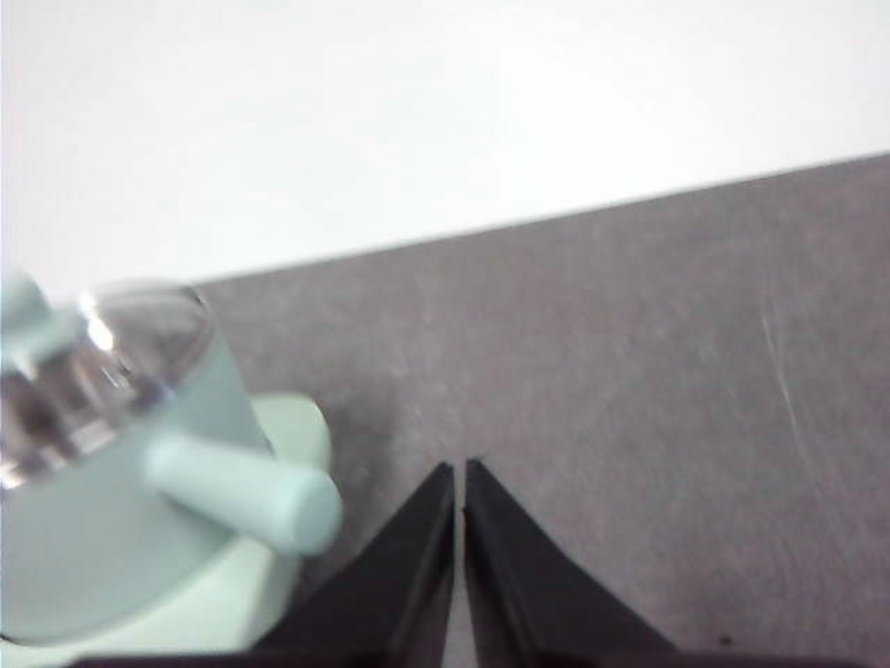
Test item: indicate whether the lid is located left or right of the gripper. left
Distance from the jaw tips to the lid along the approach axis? 0.16 m
